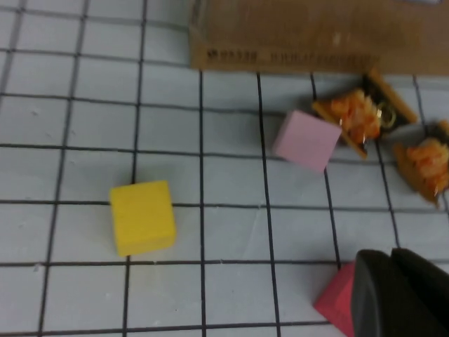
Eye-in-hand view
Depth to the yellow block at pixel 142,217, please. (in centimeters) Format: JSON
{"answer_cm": 26.3}

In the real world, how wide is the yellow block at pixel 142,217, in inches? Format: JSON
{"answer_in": 1.4}

